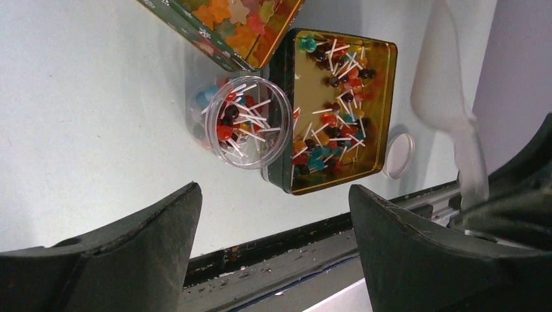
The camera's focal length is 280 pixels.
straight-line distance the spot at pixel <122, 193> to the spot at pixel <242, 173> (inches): 4.9
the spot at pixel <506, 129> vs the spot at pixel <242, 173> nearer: spot at pixel <242, 173>
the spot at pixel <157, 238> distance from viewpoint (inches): 3.8
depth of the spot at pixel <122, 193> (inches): 10.0
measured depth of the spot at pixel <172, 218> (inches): 4.3
